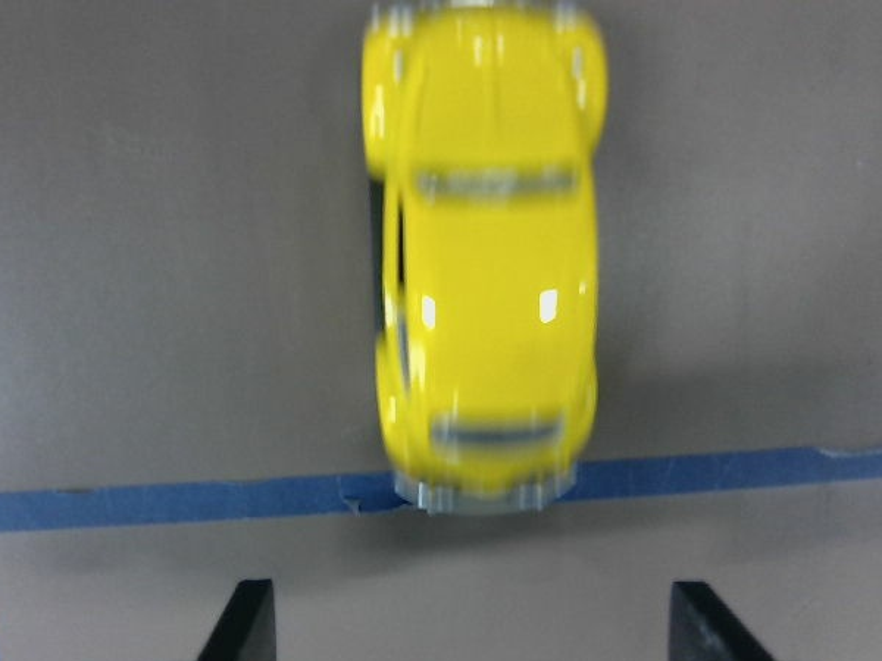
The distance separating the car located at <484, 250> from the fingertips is 8.6 centimeters.
